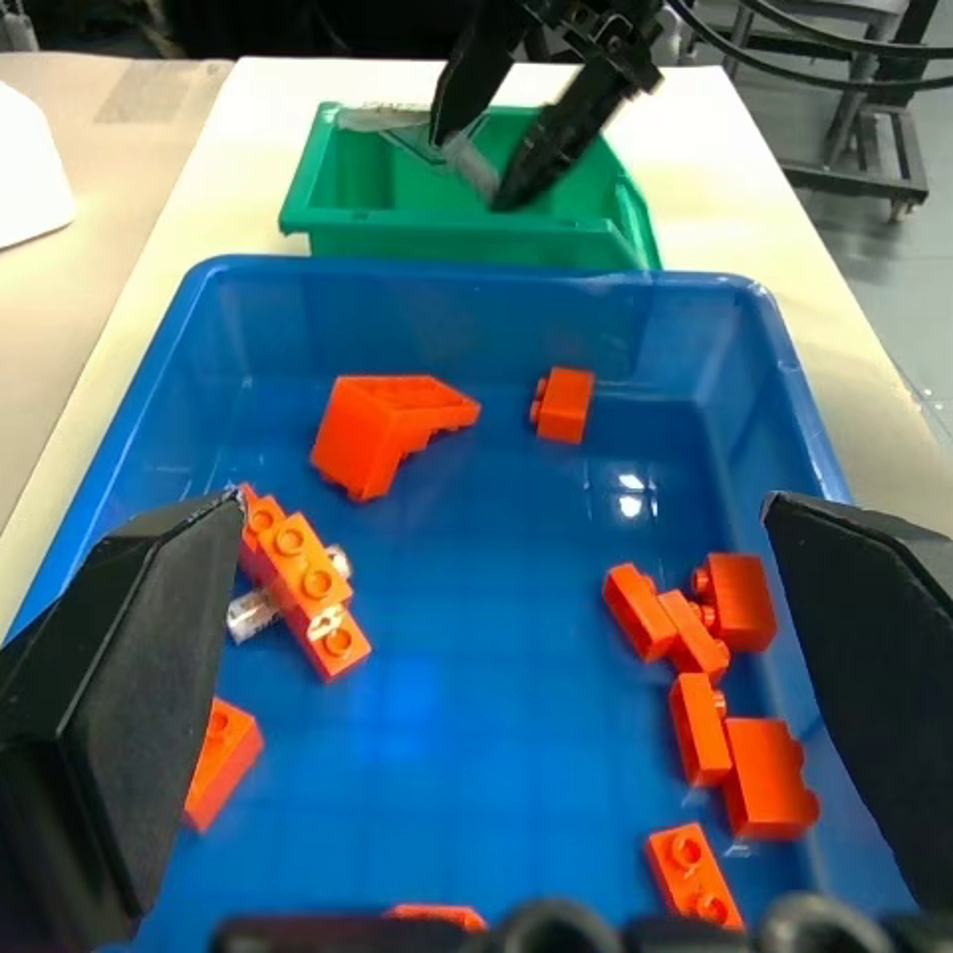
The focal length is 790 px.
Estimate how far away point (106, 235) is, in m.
0.444
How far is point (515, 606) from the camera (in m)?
0.270
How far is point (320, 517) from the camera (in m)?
0.297
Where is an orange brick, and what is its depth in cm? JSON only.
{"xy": [678, 854], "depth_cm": 20.5}
